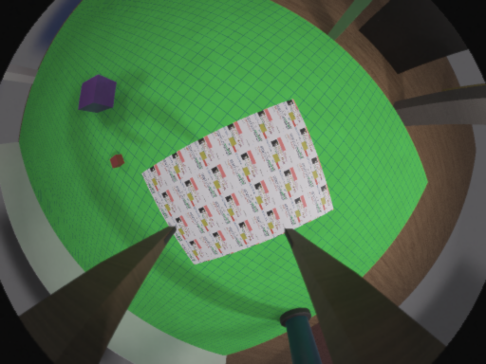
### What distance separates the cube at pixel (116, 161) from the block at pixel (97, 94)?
Roughly 14.0 cm.

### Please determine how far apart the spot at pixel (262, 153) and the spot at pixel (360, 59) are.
Roughly 147.2 cm.

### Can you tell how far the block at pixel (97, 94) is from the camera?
Roughly 18.2 cm.

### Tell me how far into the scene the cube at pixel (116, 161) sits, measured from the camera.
Roughly 23.9 cm.

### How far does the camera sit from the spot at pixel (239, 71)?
Roughly 22.6 cm.

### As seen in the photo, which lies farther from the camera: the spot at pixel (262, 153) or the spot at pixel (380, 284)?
The spot at pixel (380, 284).

